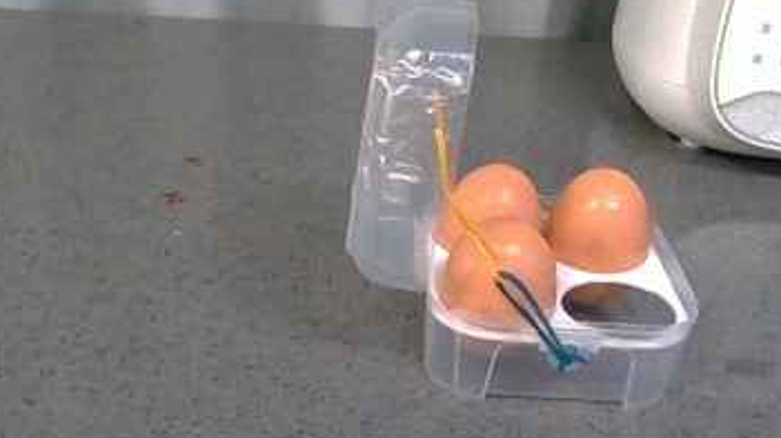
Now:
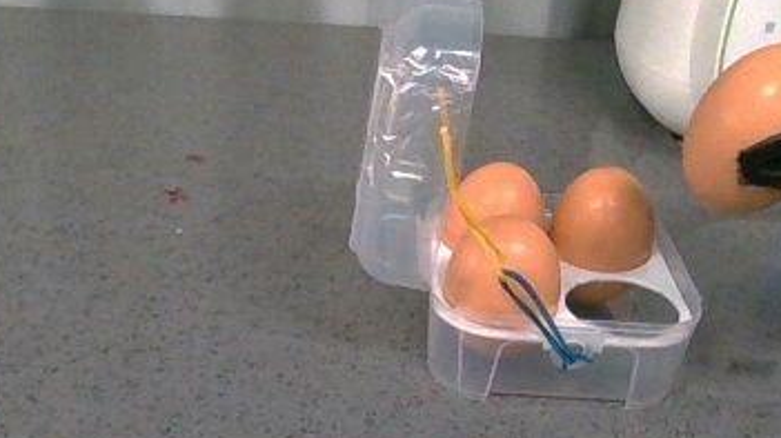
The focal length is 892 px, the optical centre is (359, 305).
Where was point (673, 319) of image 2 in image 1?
[669, 320]
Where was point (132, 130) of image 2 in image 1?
[129, 132]
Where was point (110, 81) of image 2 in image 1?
[107, 83]
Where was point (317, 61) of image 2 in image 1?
[314, 62]
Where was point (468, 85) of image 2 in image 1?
[462, 87]
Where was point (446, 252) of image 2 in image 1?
[442, 254]
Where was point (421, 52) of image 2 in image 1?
[415, 54]
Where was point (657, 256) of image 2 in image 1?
[653, 258]
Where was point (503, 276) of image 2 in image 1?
[500, 278]
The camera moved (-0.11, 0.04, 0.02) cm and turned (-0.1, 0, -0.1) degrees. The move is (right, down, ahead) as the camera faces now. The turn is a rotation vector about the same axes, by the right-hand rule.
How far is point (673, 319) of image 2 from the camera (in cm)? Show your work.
Match in image 1: (669, 320)
Lens distortion: small
Without the rotation = (669, 320) rotated by (0.1, 0, 0.1) degrees = (669, 319)
Disparity in x = 669 − 673 = -4 px, too small to triangulate
Depth ≈ 32.7 cm
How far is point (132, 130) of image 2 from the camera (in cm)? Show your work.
Match in image 1: (129, 132)
Lens distortion: small
Without the rotation = (129, 132) rotated by (0.1, 0, 0.1) degrees = (129, 130)
Disparity in x = 129 − 132 = -3 px, too small to triangulate
Depth ≈ 53.5 cm
